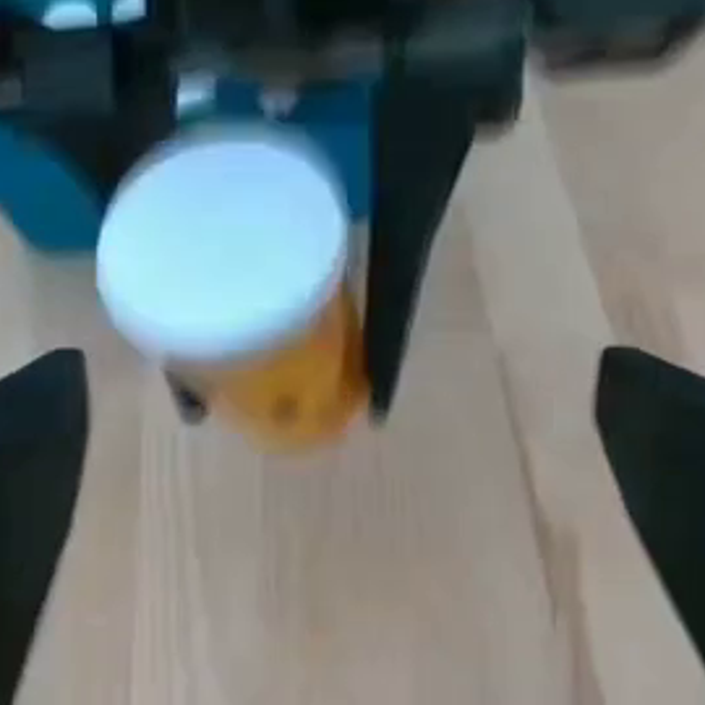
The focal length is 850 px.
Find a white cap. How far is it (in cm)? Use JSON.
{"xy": [225, 231], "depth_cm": 14.8}
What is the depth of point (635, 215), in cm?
36.6
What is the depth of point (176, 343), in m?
0.139
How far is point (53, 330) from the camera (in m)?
0.354
